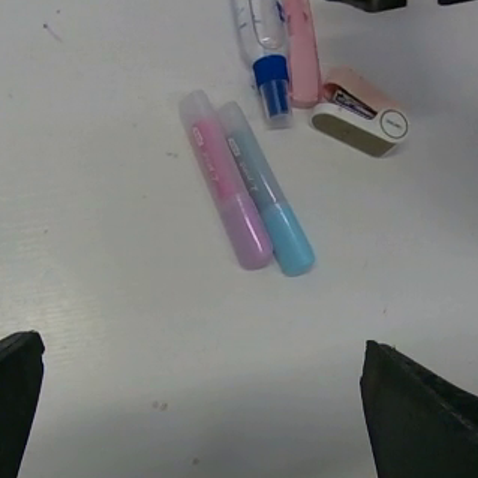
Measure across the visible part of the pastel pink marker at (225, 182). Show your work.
True size ≈ 12.0 cm
Opposite edges: (190, 95), (260, 266)
Size in the image = √((260 - 190)² + (266 - 95)²) = 185 px
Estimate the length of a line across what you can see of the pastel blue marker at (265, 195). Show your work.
True size ≈ 12.0 cm
Opposite edges: (221, 108), (304, 273)
Size in the image = √((304 - 221)² + (273 - 108)²) = 185 px
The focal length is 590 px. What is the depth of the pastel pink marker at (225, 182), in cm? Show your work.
Distance = focal length · true size / size in the image = 590 · 12.0 / 185 = 38.3 cm
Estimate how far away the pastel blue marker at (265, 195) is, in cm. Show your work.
Distance = focal length · true size / size in the image = 590 · 12.0 / 185 = 38.3 cm
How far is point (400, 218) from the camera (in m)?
0.412
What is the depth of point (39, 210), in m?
0.356
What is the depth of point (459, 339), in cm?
40.9
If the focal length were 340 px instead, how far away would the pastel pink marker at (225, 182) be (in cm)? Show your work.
Distance = focal length · true size / size in the image = 340 · 12.0 / 185 = 22.1 cm
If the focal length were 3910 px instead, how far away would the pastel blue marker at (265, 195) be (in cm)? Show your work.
Distance = focal length · true size / size in the image = 3910 · 12.0 / 185 = 253.6 cm
